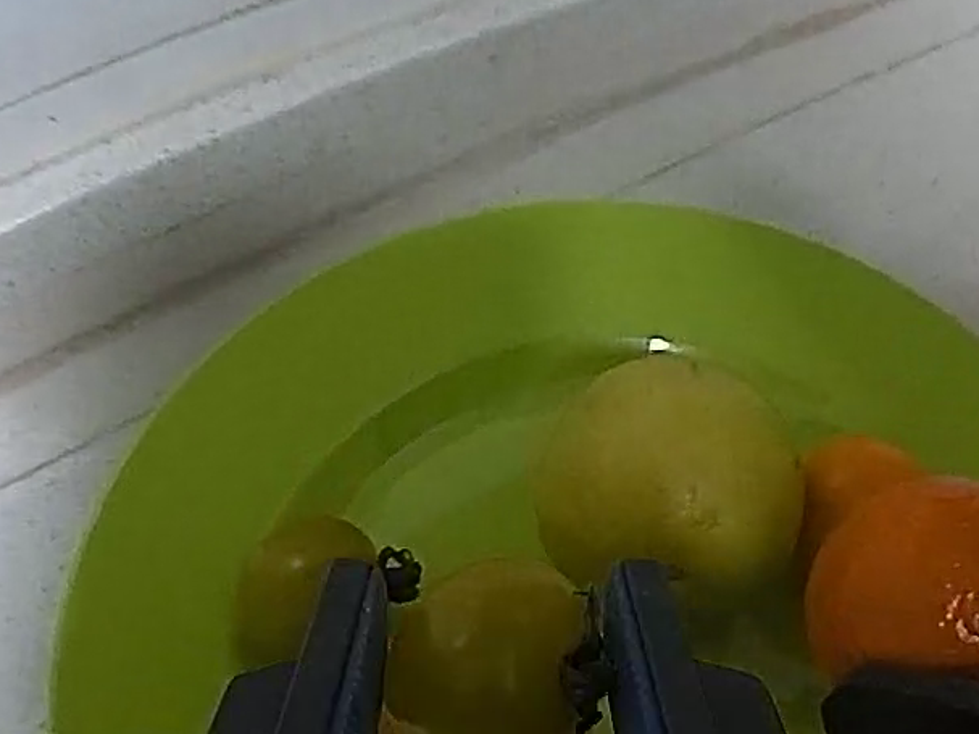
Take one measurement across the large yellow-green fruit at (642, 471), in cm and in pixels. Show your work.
True size ≈ 4.9 cm
Edges: (536, 447), (805, 509)
Size in pixels = √((805 − 536)² + (509 − 447)²) = 276 px
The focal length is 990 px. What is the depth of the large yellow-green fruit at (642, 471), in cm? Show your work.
Distance = focal length × true size ÷ size in pixels = 990 × 4.9 ÷ 276 = 17.6 cm
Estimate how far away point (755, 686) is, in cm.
9.2
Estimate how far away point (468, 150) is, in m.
0.269
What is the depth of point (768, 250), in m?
0.230
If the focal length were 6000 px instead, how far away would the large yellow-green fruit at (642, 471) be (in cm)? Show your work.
Distance = focal length × true size ÷ size in pixels = 6000 × 4.9 ÷ 276 = 106.5 cm
